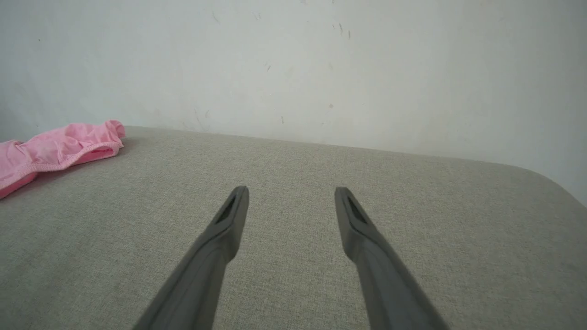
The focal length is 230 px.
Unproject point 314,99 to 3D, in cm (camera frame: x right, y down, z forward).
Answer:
(5.5, -15.2, 54.6)

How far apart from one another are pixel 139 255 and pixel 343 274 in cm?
21.2

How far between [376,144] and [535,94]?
0.318m

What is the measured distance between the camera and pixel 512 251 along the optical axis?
23.9cm

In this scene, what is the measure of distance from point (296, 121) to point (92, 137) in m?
0.425

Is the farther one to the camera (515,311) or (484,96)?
(484,96)

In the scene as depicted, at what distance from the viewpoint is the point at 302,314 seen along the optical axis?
19.2cm

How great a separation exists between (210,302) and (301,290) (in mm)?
164

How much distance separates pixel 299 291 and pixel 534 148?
24.12 inches

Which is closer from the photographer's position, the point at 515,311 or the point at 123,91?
the point at 515,311

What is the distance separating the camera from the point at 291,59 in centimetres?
50.8

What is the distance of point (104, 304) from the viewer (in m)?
0.202

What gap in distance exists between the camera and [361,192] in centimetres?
31.6

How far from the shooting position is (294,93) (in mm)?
550

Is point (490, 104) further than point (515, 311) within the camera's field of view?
Yes

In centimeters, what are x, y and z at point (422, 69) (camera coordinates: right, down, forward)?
(26.3, -18.9, 45.2)

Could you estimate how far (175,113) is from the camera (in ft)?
2.235

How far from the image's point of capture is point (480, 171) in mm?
383

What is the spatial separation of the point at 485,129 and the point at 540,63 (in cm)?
14.8

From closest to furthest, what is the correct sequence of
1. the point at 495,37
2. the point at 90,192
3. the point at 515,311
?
the point at 515,311
the point at 90,192
the point at 495,37

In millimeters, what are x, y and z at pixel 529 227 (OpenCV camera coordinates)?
(301, 82, 271)

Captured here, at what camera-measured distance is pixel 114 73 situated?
2.154 ft

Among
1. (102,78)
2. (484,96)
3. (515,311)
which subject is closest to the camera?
(515,311)
